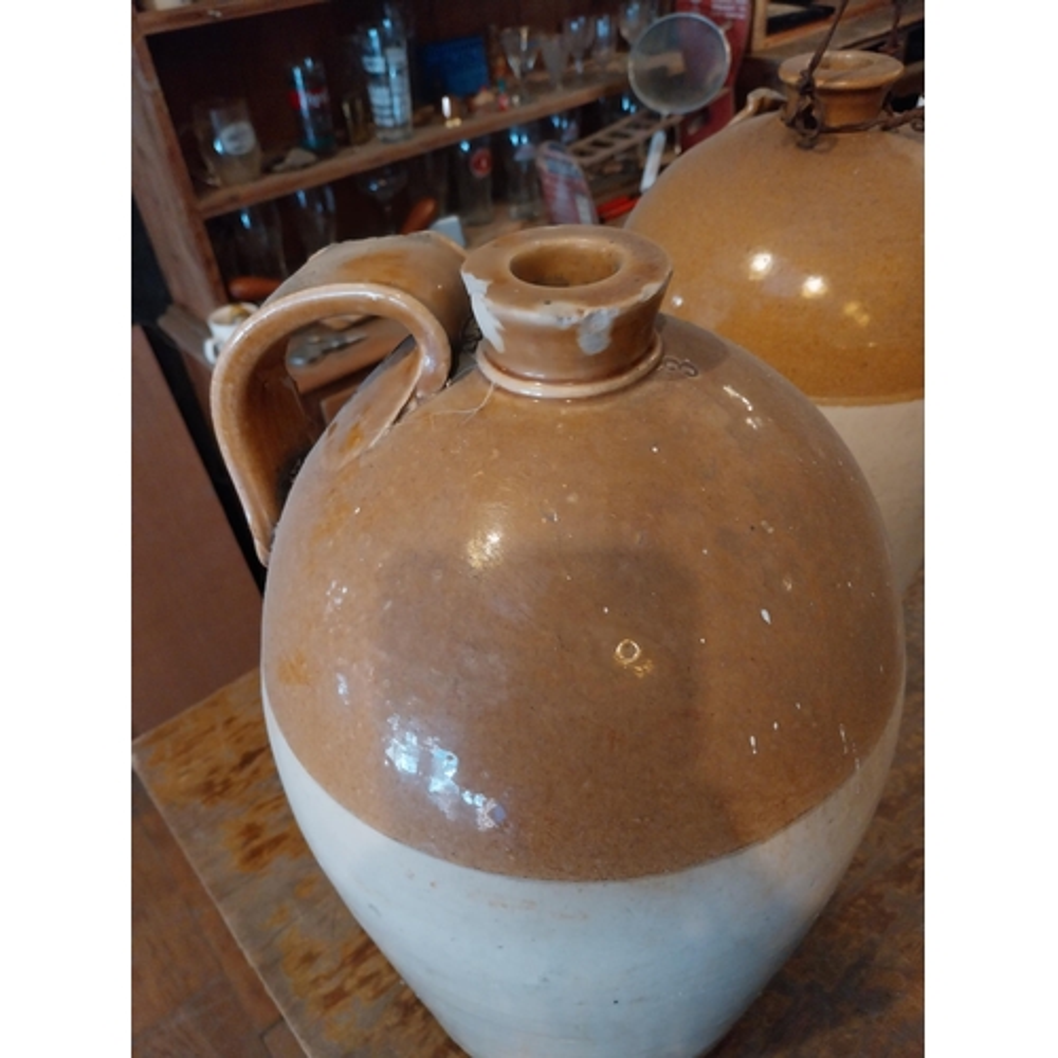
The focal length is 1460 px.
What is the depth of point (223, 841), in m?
1.574
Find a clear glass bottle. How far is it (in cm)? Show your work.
Pixel: (312, 104)
Endpoints: (305, 58), (320, 153)
Size in pixels = √((320 − 305)² + (153 − 58)²) = 96 px
Actual size ≈ 14.8 cm
Distance = focal length × actual size / size in pixels = 1460 × 14.8 / 96 = 225.1 cm
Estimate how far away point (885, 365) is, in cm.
148.3
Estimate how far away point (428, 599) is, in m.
1.142
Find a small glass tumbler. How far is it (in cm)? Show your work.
Pixel: (227, 140)
Endpoints: (212, 100), (242, 183)
Size in pixels = √((242 − 212)² + (183 − 100)²) = 88 px
Actual size ≈ 12.7 cm
Distance = focal length × actual size / size in pixels = 1460 × 12.7 / 88 = 210.7 cm
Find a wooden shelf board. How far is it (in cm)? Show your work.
Pixel: (407, 147)
Endpoints: (199, 210), (627, 83)
Size in pixels = √((627 − 199)² + (210 − 83)²) = 446 px
Actual size ≈ 68.0 cm
Distance = focal length × actual size / size in pixels = 1460 × 68.0 / 446 = 222.6 cm
